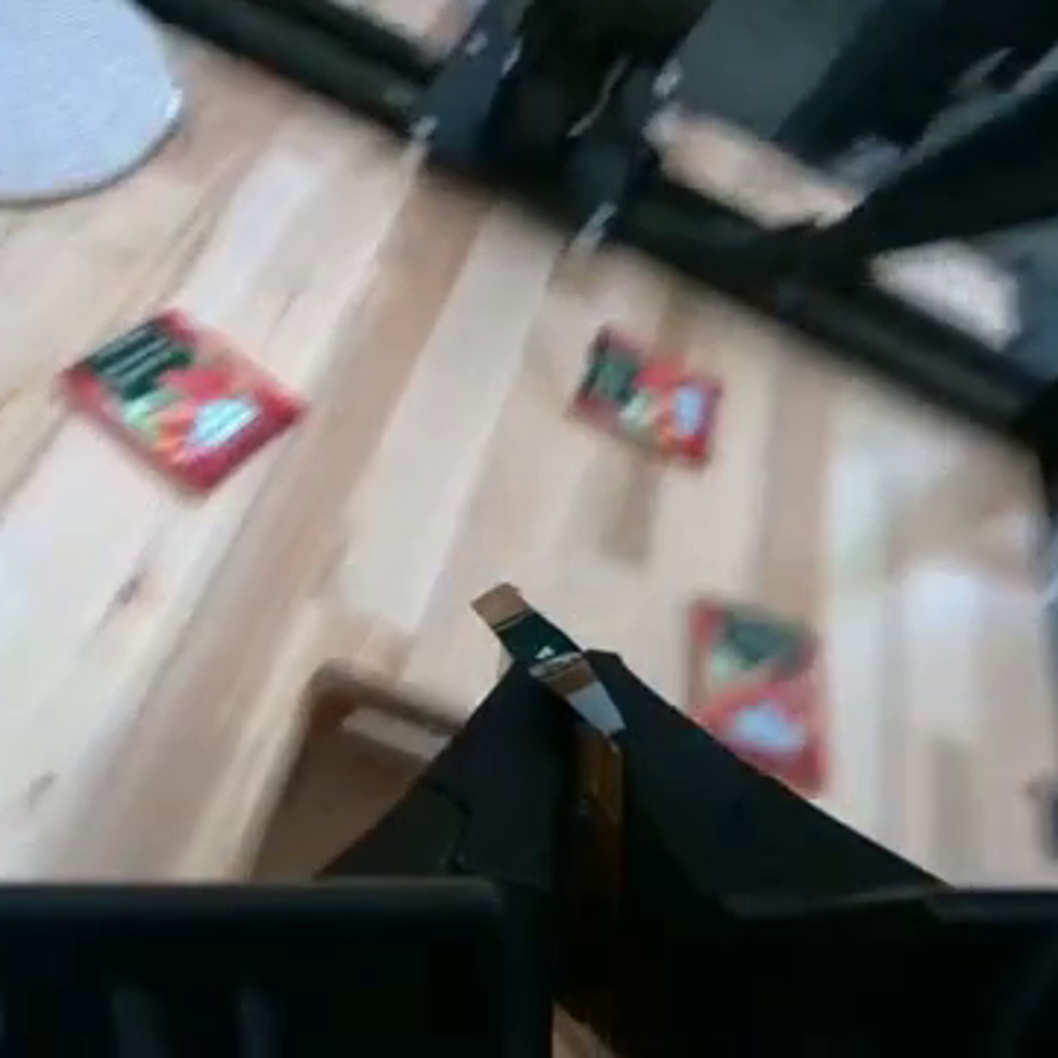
Range to the red sachet at pixel x=192, y=407? Answer: I'd estimate 0.385 metres.
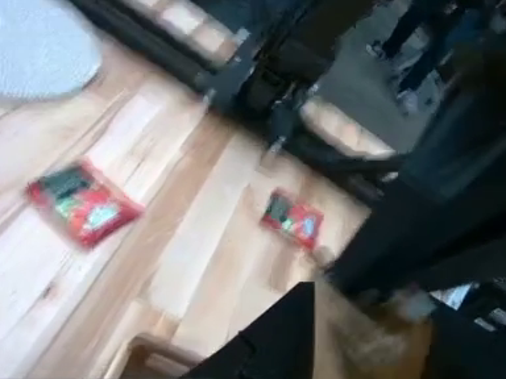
Range to the red sachet at pixel x=71, y=195? Answer: I'd estimate 0.379 metres.
